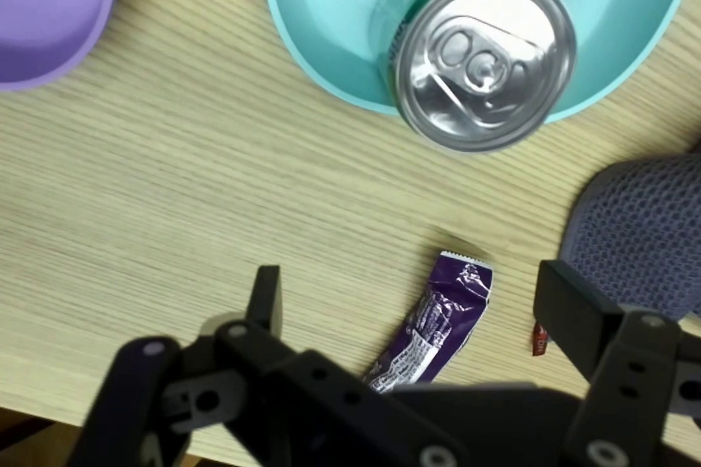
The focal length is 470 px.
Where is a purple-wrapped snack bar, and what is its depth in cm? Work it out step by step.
Position in the image: (439, 324)
Endpoints: (409, 313), (463, 347)
Size in pixels = √((463 - 409)² + (347 - 313)²) = 64 px
Actual size ≈ 3.9 cm
Depth = focal length × actual size / size in pixels = 470 × 3.9 / 64 = 28.6 cm
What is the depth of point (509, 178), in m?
0.28
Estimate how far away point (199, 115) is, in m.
0.26
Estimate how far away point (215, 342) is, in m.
0.11
